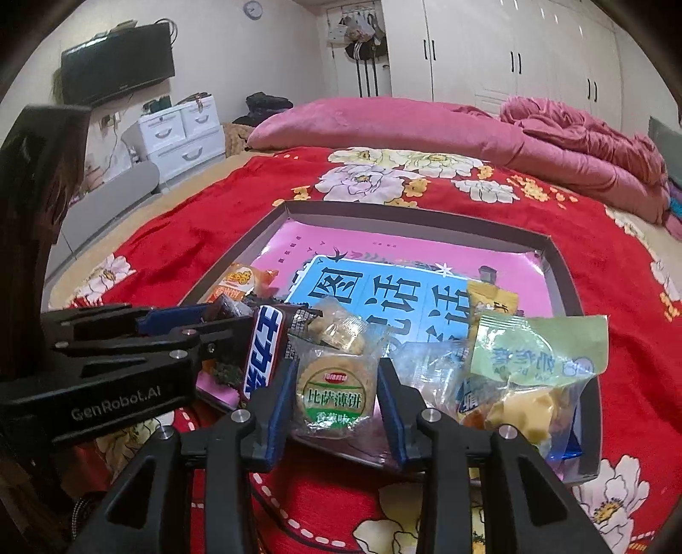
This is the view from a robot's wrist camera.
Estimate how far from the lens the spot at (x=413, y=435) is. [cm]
7.1 centimeters.
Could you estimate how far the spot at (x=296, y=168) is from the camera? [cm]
45.3 centimeters.
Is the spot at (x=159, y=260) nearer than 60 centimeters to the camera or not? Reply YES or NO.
YES.
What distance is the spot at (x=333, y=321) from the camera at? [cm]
14.7 centimeters.
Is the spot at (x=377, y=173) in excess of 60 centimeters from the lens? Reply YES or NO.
NO.
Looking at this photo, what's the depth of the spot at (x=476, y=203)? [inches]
11.1 inches.
